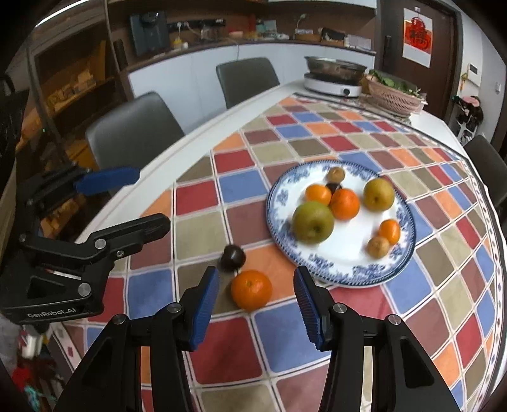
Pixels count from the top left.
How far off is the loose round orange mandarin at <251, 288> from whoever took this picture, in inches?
around 6.7 inches
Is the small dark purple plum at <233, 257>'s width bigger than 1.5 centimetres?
yes
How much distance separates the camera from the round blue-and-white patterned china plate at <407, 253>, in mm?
around 188 millimetres
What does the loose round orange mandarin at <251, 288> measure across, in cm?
around 4.0 centimetres
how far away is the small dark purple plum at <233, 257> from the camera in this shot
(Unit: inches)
around 7.9 inches
